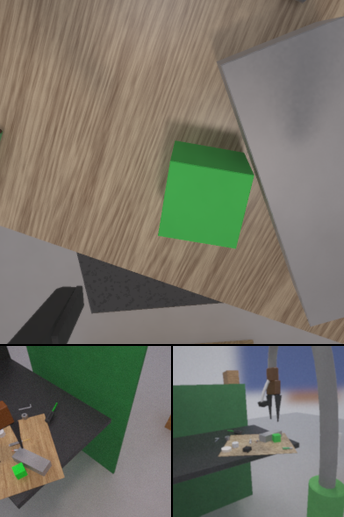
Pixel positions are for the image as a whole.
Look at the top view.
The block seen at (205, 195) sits 6.4 inches from the camera.
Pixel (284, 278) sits 8.5 inches from the camera.
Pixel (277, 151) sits 6.1 inches from the camera.
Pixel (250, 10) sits 6.7 inches from the camera.
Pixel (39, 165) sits 8.0 inches from the camera.
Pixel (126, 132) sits 7.6 inches from the camera.
